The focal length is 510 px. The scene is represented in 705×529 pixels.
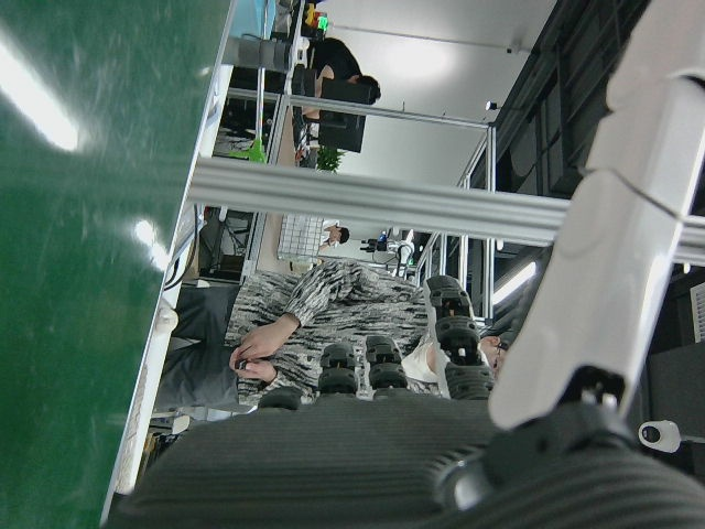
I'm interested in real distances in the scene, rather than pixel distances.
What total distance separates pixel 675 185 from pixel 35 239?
24.4 centimetres

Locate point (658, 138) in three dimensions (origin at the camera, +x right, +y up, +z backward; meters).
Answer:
(0.101, 0.043, -0.169)

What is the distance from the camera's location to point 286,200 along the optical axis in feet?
2.09

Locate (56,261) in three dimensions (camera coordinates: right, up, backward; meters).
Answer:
(-0.135, 0.003, -0.232)

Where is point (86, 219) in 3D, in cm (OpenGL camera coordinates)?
(-13.2, 2.4, -25.2)

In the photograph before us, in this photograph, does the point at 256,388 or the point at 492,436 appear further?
the point at 256,388

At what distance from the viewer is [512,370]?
121 mm

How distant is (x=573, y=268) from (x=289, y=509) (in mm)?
82

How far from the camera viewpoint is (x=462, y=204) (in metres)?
0.65

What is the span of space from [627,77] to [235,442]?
0.19 meters

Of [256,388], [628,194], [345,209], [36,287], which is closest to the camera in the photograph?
[628,194]

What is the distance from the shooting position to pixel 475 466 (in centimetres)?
11.1

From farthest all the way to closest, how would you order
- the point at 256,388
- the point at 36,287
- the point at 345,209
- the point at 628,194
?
the point at 256,388 → the point at 345,209 → the point at 36,287 → the point at 628,194

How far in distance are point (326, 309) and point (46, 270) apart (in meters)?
1.30

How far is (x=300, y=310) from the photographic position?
1.45 m

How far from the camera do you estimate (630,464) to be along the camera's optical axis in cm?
9.0

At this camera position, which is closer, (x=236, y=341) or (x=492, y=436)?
(x=492, y=436)

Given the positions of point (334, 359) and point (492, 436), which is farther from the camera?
point (334, 359)

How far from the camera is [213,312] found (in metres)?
1.50

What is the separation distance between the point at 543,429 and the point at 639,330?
0.03 m

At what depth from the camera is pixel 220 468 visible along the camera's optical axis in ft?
0.38

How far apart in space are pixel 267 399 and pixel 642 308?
139 mm

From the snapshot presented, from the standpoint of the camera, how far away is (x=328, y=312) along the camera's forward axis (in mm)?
1510
